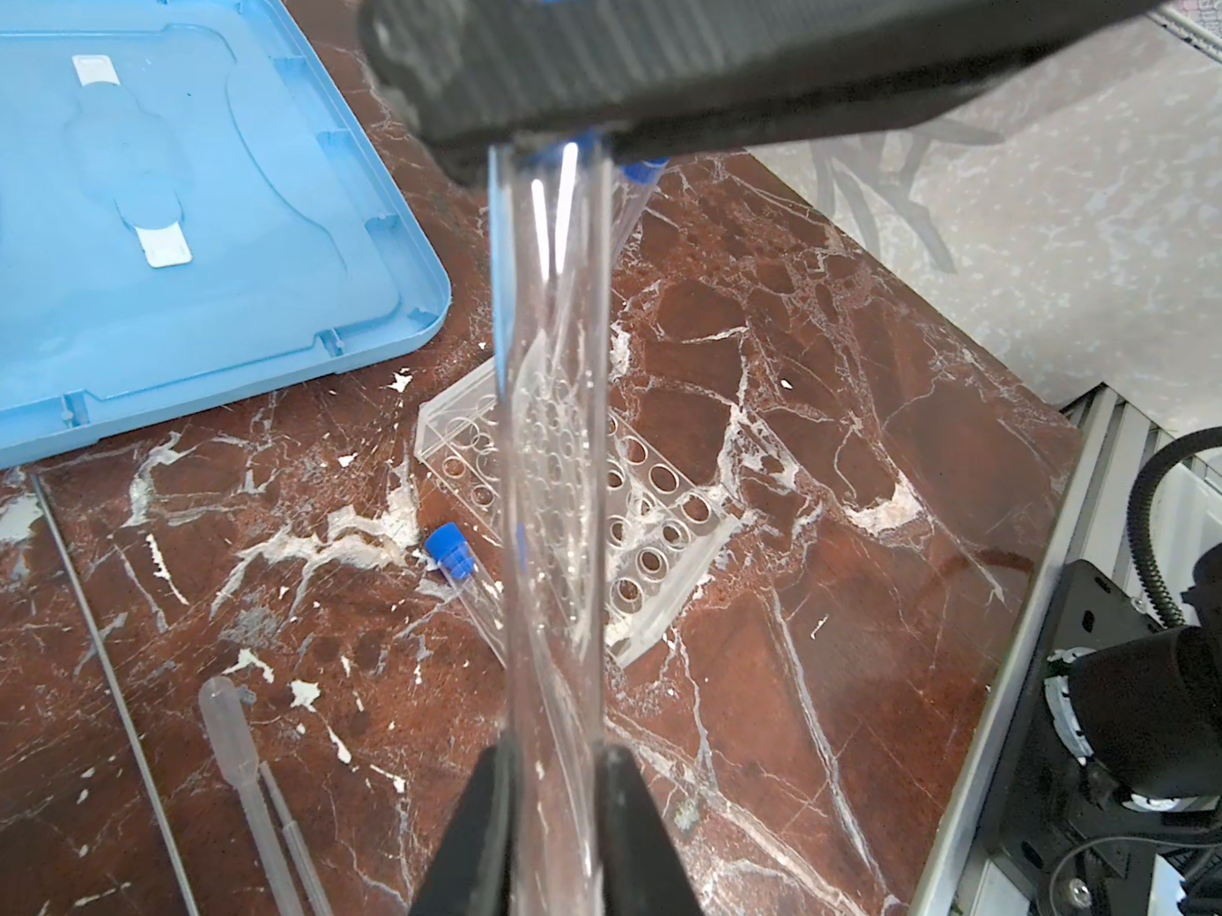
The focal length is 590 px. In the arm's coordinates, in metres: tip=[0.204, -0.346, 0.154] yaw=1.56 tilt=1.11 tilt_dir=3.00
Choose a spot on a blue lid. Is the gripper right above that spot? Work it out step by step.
Blue lid: pixel (105, 233)
Going straight down, the gripper lands at: (552, 786)
Offset right in the image ≈ -0.191 m
Offset up in the image ≈ 0.234 m
Image right, in the arm's axes = (cos(yaw), sin(yaw)) = (cos(1.56), sin(1.56)) = (0.011, 1.000)
Image up, in the arm's axes = (-sin(yaw), cos(yaw)) = (-1.000, 0.011)
Move = offset right * image right + offset up * image up = -0.191 * (0.011, 1.000) + 0.234 * (-1.000, 0.011) = (-0.236, -0.188) m
Target = tip + move = (0.204, -0.346) + (-0.236, -0.188) = (-0.032, -0.534) m
Distance to move = sqrt((-0.236)^2 + (-0.188)^2) = 0.302 m
Lined up (within 0.02 m)? 0.302 >= 0.02, so no
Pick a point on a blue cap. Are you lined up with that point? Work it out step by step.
Blue cap: pixel (446, 545)
Going straight down, the gripper lands at: (552, 786)
Offset right in the image ≈ -0.010 m
Offset up in the image ≈ 0.101 m
Image right, in the arm's axes = (cos(yaw), sin(yaw)) = (cos(1.56), sin(1.56)) = (0.011, 1.000)
Image up, in the arm's axes = (-sin(yaw), cos(yaw)) = (-1.000, 0.011)
Move = offset right * image right + offset up * image up = -0.010 * (0.011, 1.000) + 0.101 * (-1.000, 0.011) = (-0.101, -0.009) m
Target = tip + move = (0.204, -0.346) + (-0.101, -0.009) = (0.103, -0.355) m
Distance to move = sqrt((-0.101)^2 + (-0.009)^2) = 0.101 m
Lined up (within 0.02 m)? 0.101 >= 0.02, so no
